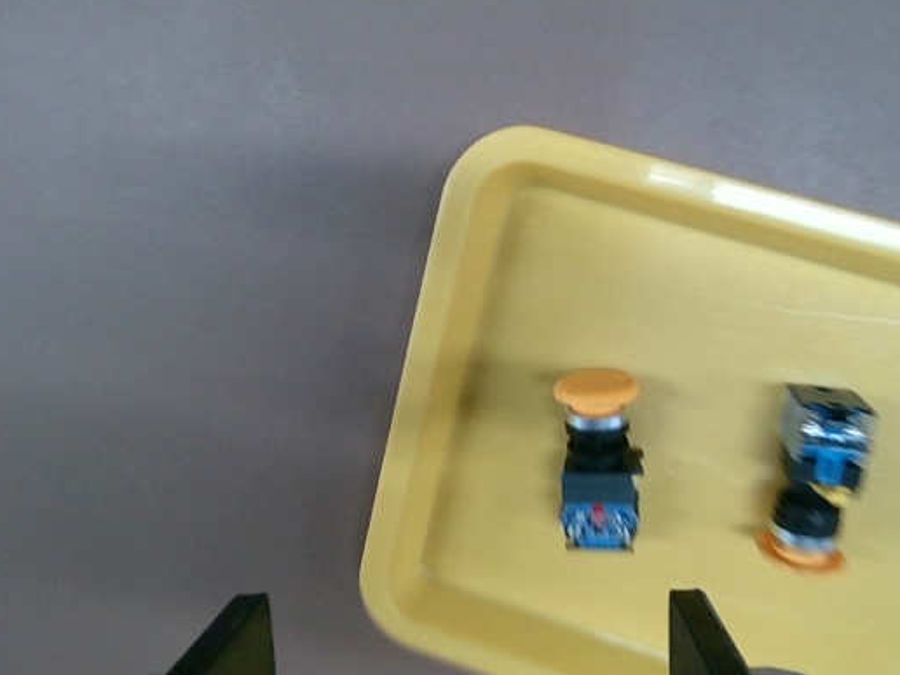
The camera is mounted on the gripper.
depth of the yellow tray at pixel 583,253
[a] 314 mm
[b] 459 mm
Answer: [a]
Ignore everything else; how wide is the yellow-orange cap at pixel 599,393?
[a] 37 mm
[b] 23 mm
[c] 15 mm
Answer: [a]
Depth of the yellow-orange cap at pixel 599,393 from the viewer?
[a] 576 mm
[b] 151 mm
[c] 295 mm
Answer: [c]
